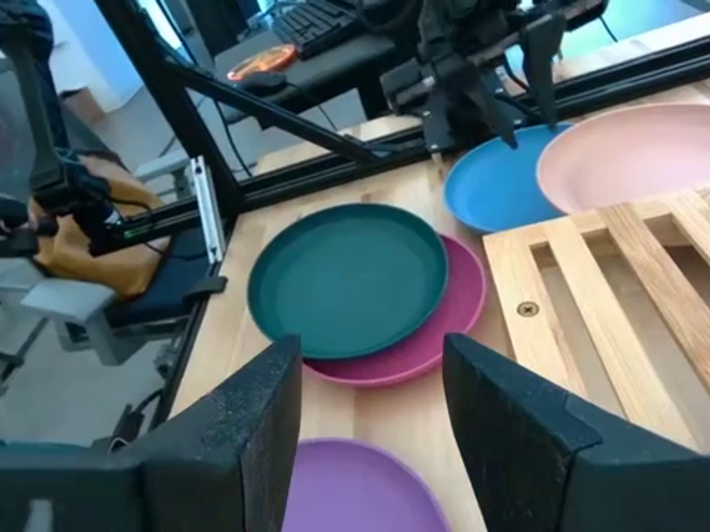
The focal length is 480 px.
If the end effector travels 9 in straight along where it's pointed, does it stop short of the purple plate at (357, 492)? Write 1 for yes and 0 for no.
0
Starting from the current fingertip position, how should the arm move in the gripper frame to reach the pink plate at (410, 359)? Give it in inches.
right by 2.2 in, then down by 6.3 in, then forward by 10.3 in
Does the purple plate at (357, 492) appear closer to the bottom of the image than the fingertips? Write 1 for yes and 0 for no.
1
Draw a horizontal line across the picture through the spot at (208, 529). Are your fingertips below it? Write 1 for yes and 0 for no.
0
